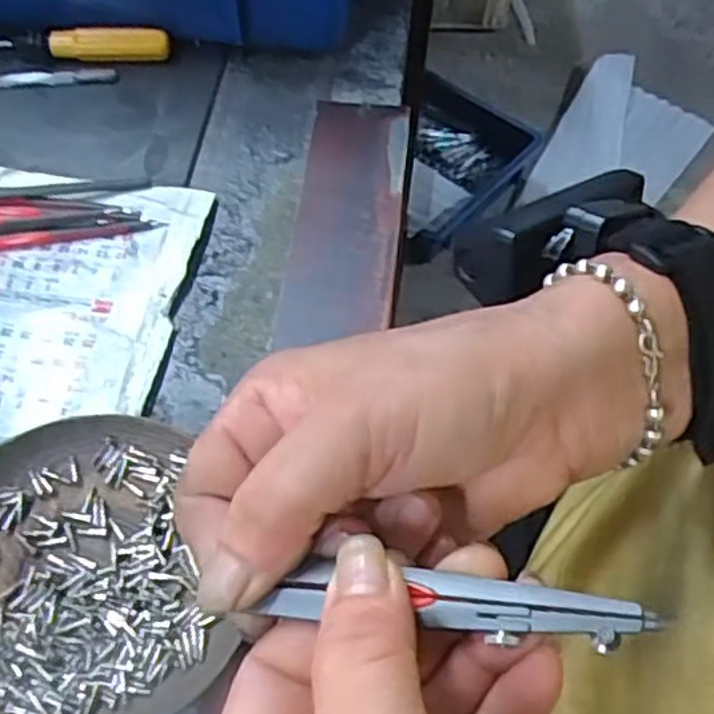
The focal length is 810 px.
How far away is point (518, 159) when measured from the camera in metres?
1.281

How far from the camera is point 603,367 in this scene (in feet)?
0.716

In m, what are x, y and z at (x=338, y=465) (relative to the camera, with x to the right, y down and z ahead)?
(-0.004, 0.025, 0.191)

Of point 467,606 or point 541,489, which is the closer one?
point 467,606

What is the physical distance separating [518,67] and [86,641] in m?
1.442

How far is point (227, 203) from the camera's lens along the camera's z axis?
0.395 m

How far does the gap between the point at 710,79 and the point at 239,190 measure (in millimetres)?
1367

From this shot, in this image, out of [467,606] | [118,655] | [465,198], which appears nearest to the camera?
[467,606]

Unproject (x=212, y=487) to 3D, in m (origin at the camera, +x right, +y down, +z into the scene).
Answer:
(-0.040, 0.036, 0.221)

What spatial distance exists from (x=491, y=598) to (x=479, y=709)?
0.029 meters

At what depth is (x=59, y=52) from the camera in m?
0.450

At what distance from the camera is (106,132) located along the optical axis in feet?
1.385

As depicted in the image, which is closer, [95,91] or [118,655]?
[118,655]

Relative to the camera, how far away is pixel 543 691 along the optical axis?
185mm

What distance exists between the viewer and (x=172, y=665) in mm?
262

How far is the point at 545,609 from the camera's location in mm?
180

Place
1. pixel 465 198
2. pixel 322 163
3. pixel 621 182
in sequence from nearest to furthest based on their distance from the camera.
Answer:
pixel 621 182 → pixel 322 163 → pixel 465 198

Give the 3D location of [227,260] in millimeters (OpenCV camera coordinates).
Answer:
(-59, -44, 374)

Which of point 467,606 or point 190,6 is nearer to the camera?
point 467,606

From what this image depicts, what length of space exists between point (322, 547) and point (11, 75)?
0.363m

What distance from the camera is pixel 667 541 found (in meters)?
0.323

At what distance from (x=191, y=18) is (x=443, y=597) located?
0.368m

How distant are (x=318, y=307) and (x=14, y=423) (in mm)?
134
